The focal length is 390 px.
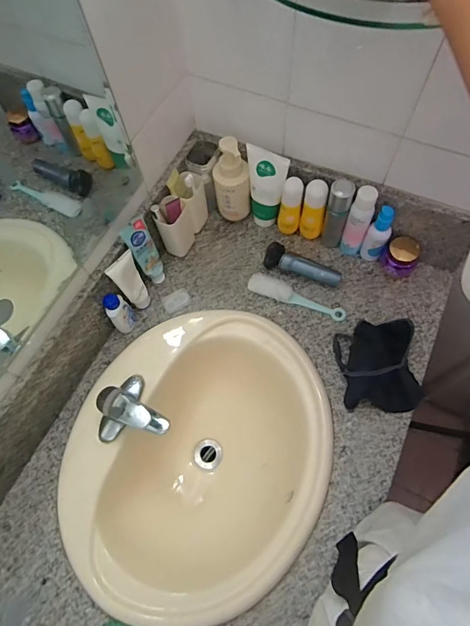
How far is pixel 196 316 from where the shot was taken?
0.79 metres

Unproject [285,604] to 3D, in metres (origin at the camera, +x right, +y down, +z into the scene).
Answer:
(0.078, 0.444, 0.596)

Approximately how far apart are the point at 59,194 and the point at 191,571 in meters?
0.87

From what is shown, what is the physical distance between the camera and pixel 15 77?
914 mm

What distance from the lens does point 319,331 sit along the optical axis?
0.77m

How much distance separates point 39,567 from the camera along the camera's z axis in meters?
0.64

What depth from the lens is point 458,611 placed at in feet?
0.74

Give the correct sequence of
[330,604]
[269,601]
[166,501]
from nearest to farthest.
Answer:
1. [330,604]
2. [269,601]
3. [166,501]

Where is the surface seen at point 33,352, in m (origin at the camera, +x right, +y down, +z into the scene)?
(-0.319, 0.063, 0.618)

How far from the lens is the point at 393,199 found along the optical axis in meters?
0.71

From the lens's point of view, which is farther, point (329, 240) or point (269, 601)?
point (329, 240)

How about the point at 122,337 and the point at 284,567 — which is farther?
the point at 122,337

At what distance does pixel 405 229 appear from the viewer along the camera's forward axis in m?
0.76

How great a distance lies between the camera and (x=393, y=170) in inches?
27.08

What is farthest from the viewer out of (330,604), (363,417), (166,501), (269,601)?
(166,501)

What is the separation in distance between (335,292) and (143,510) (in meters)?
0.57

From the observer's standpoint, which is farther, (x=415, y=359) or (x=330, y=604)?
(x=415, y=359)

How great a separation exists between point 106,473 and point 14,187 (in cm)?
72.0

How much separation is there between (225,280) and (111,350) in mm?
276

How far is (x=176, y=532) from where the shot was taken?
0.75 metres

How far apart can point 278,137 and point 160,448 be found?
649 mm

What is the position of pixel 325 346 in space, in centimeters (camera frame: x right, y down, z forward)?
(17.5, 6.6, 75.4)

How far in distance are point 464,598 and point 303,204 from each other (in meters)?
0.67
